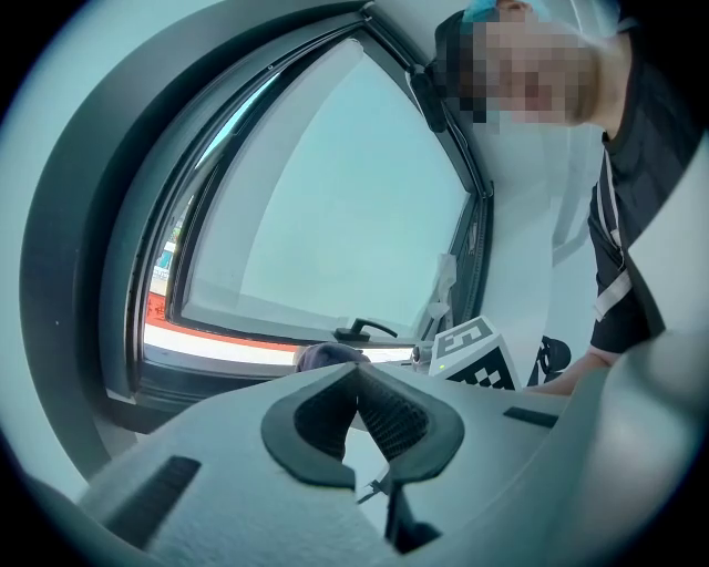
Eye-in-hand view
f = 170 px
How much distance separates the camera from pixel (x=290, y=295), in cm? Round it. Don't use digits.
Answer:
Thirty-four centimetres
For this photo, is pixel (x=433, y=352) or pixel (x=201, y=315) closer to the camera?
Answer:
Pixel (x=433, y=352)
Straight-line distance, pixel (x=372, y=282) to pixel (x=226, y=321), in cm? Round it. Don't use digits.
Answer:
Thirty-six centimetres
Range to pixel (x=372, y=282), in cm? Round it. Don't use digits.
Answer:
Forty-seven centimetres
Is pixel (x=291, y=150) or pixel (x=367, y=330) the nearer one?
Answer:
Pixel (x=291, y=150)
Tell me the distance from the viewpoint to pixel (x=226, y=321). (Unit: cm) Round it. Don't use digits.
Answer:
Twenty-five centimetres
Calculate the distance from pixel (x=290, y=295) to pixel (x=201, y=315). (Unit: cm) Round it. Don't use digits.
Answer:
Eighteen centimetres
